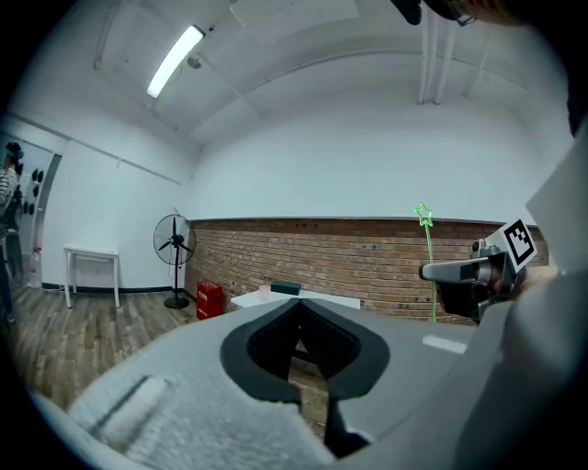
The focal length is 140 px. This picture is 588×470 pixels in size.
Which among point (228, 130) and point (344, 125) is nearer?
point (344, 125)

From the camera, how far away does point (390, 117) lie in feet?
3.197

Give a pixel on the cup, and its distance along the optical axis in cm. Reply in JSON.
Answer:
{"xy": [264, 292], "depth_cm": 89.2}

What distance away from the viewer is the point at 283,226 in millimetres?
1456

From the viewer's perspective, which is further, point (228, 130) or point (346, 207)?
point (228, 130)

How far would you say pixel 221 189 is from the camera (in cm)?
181.5

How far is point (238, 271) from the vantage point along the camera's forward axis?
1627mm

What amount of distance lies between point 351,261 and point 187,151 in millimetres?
3482

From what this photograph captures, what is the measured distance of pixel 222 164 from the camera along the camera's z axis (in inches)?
76.32

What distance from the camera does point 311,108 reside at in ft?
4.551

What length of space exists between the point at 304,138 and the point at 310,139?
81mm

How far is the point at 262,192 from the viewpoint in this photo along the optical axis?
1469 millimetres

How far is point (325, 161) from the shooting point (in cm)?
120.8

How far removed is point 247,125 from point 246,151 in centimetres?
64.4

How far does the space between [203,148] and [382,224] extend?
11.887ft

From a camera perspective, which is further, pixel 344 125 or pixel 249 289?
pixel 249 289

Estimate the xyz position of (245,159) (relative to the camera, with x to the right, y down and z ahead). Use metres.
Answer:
(-0.680, -1.017, 1.703)

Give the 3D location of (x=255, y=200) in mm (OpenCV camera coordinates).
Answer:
(-442, -368, 1490)
